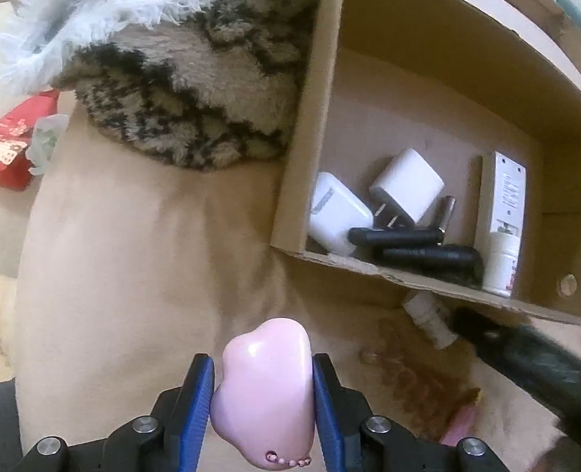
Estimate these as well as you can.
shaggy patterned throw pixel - (185, 73)
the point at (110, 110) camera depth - 208 mm.
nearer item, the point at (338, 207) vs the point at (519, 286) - The point at (338, 207).
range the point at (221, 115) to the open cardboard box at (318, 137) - 105 mm.
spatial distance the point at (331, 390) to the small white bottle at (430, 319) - 146 mm.
